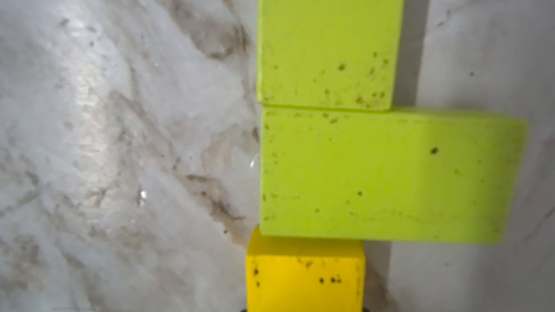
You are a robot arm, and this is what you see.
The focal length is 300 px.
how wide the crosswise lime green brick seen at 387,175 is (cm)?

2.9 centimeters

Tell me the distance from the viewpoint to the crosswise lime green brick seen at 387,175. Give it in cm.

7.0 centimeters

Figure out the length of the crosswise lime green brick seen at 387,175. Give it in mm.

59 millimeters

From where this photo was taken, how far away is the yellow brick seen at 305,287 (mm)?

77 millimeters

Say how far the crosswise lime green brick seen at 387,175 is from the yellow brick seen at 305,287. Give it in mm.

34 millimeters

